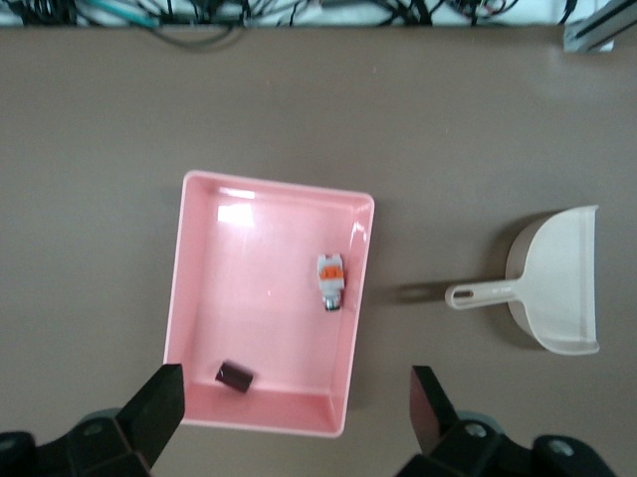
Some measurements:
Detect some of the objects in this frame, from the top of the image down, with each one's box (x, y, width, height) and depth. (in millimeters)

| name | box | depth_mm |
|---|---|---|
| pink plastic tray | [164, 171, 210, 266] | 586 |
| white dustpan | [446, 206, 153, 149] | 616 |

